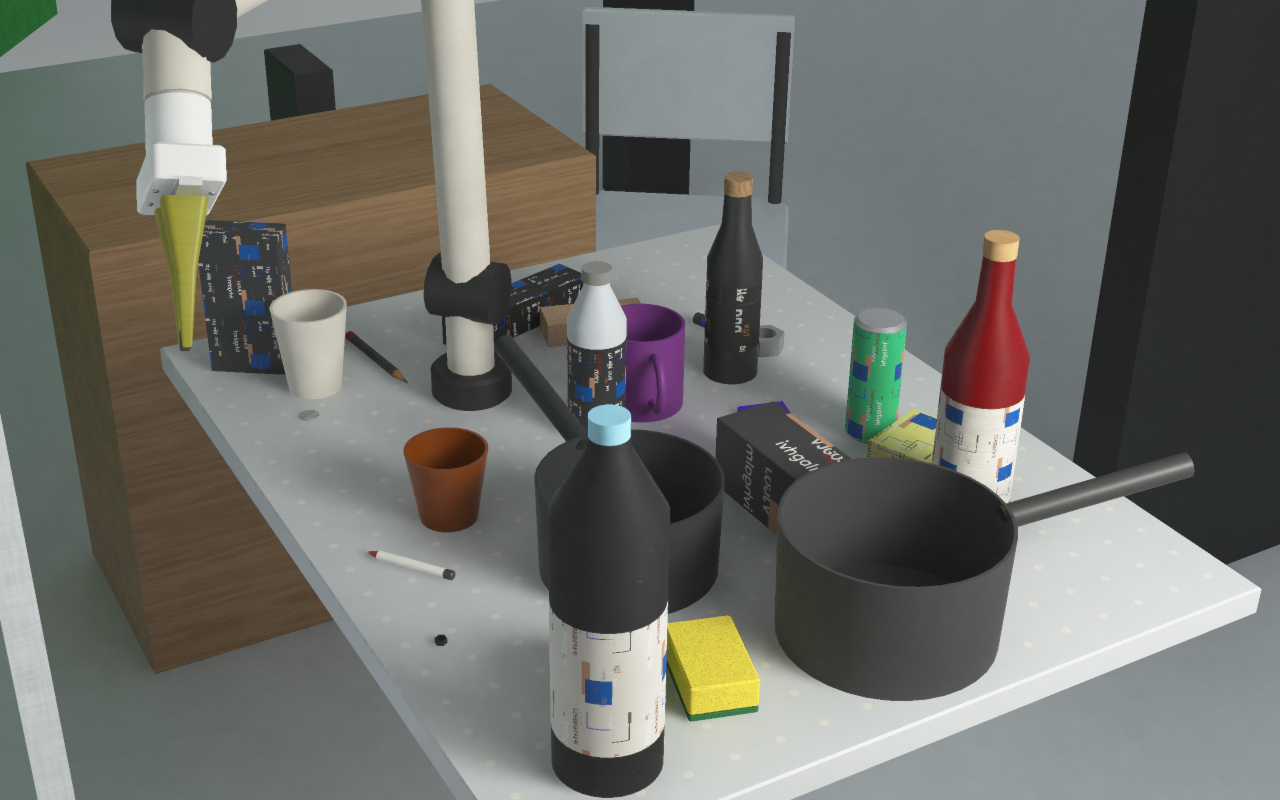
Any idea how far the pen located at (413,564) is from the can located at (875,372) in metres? roughly 0.51 m
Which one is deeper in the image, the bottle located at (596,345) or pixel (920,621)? the bottle located at (596,345)
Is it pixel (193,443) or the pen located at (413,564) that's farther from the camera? pixel (193,443)
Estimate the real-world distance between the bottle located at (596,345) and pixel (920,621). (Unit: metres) roughly 0.49 m
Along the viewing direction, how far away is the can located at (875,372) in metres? roughly 1.73 m
